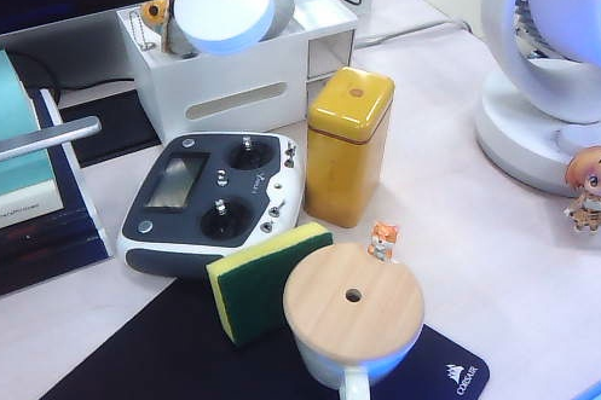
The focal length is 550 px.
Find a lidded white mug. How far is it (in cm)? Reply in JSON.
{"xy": [353, 316], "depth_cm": 39.4}
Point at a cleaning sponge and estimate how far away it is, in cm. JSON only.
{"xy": [264, 280], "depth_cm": 44.3}
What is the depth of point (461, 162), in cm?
63.6
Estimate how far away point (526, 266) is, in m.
0.537
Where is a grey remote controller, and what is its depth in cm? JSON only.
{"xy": [212, 201], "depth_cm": 50.7}
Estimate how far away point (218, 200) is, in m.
0.506
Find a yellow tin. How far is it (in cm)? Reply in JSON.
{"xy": [347, 144], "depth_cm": 48.3}
